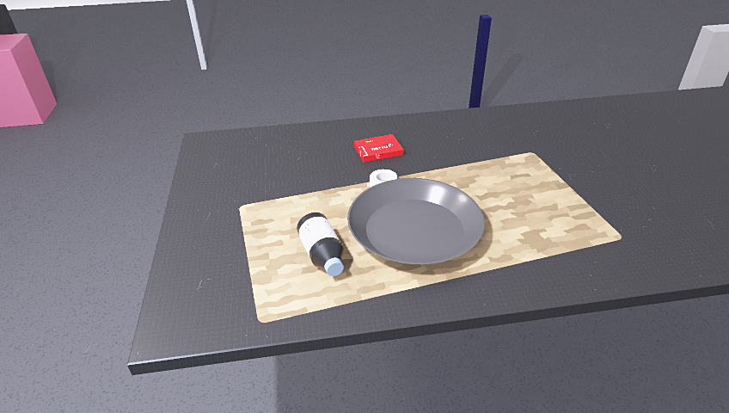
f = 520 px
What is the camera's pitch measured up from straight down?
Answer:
52°
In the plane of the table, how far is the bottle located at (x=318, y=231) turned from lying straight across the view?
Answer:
67°
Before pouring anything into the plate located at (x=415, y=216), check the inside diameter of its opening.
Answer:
10 in
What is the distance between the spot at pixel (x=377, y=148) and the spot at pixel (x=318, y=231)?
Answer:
15 in
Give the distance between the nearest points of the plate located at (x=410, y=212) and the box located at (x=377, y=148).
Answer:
5 in
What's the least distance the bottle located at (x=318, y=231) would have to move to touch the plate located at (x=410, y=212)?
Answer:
1 in
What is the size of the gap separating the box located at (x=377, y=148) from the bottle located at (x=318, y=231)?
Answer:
10 in
